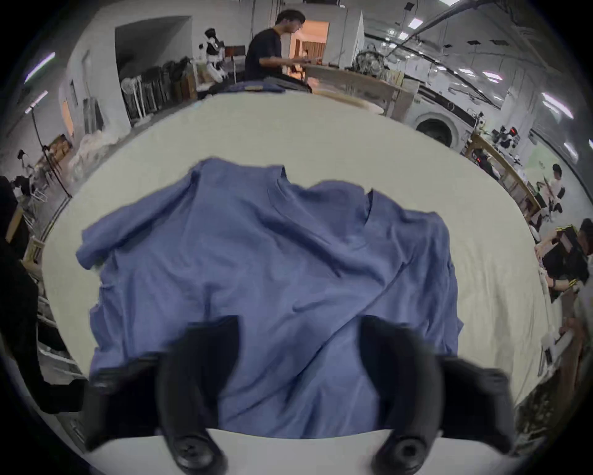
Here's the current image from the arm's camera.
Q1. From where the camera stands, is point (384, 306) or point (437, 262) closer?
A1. point (384, 306)

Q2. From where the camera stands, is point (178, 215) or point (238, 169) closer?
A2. point (178, 215)

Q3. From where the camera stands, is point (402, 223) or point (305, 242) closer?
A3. point (305, 242)

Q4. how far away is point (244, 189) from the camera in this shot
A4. 21.8 centimeters

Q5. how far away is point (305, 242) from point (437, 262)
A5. 19.3 centimeters

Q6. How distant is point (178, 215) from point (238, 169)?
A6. 10.8 centimeters

